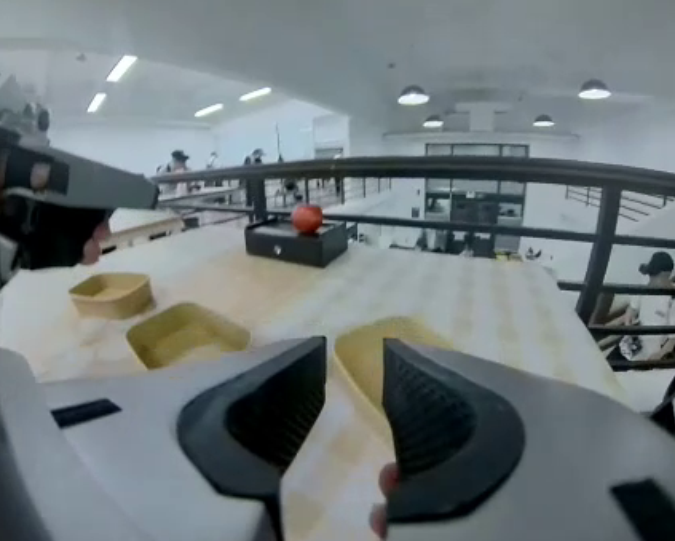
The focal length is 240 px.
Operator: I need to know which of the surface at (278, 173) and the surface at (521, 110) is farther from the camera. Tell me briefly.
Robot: The surface at (521, 110) is the farther one.
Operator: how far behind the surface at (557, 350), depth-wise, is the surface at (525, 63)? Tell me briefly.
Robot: The surface at (525, 63) is farther by 2.4m.
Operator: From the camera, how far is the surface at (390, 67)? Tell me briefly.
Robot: Roughly 3.7m.
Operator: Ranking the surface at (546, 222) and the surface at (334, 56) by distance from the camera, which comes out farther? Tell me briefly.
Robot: The surface at (546, 222), I'd say.
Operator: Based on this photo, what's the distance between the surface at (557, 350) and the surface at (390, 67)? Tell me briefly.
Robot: About 5.4m.
